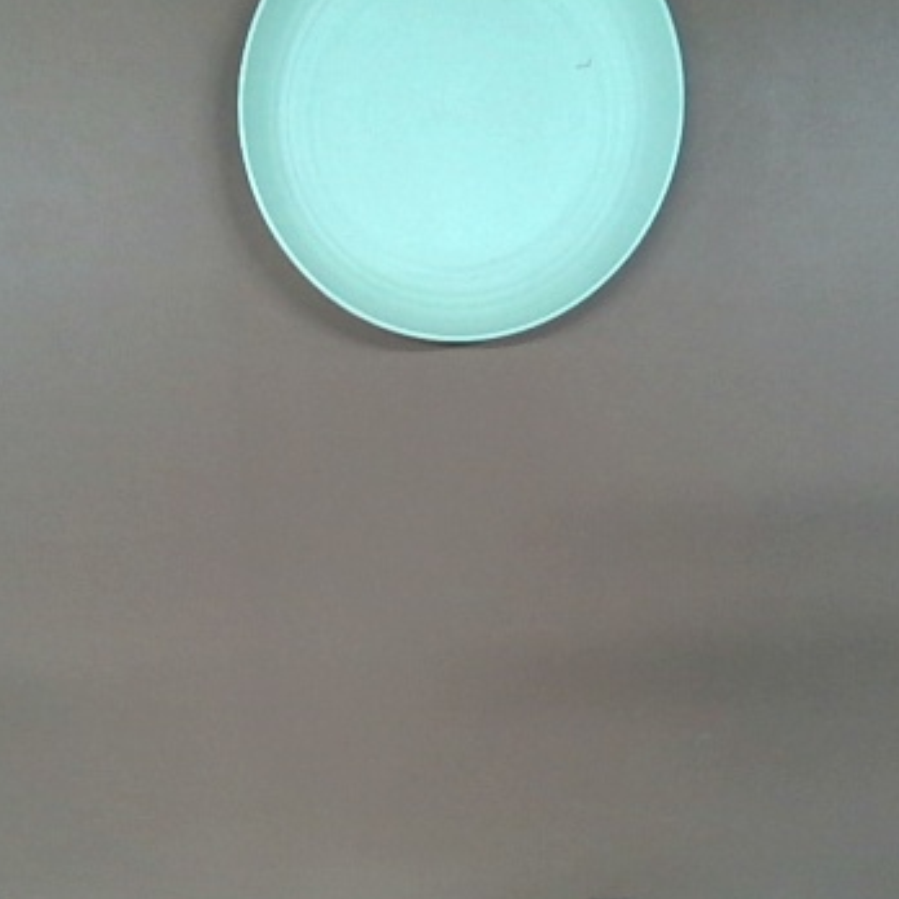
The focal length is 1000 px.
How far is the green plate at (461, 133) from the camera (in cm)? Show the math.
True size ≈ 23.1 cm
Opposite edges: (238, 140), (683, 140)
Apparent size = 683 - 238 = 445 px
Distance = focal length · true size / apparent size = 1000 · 23.1 / 445 = 51.9 cm
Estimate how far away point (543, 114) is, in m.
0.524
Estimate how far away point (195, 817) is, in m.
0.629
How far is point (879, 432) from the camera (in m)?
0.571
